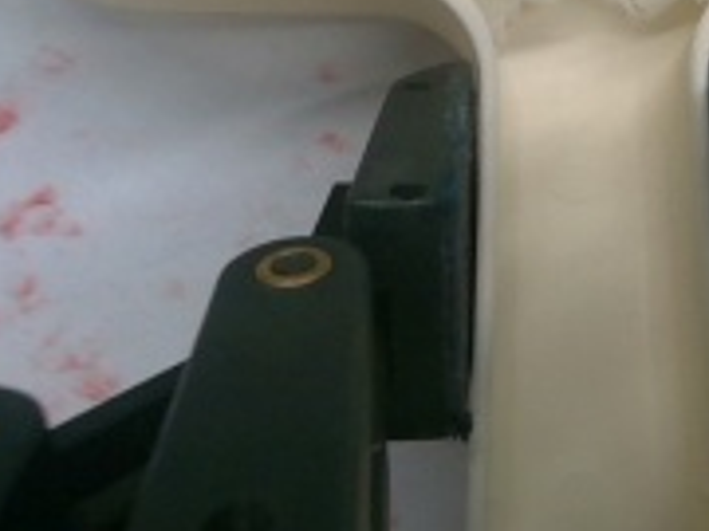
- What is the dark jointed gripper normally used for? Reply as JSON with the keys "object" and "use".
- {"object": "gripper", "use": "grasping and holding things"}
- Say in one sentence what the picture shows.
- The picture shows a close-up of a dark gripper finger next to a cream-coloured object, over a pale surface with red marks.
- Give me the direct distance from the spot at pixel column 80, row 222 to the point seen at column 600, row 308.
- 71 mm
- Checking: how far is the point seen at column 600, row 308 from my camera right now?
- 90 mm
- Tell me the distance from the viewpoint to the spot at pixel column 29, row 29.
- 127 mm
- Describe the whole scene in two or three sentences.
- A dark gripper finger with a brass-coloured ring at its joint reaches up from the bottom of the view, its tip close against a smooth cream-coloured object. The cream object runs down the right side and across part of the top. Behind them is a pale surface with scattered red marks.
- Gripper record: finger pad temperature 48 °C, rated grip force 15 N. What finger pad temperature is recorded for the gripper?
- 48 °C
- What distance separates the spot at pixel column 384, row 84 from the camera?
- 119 mm
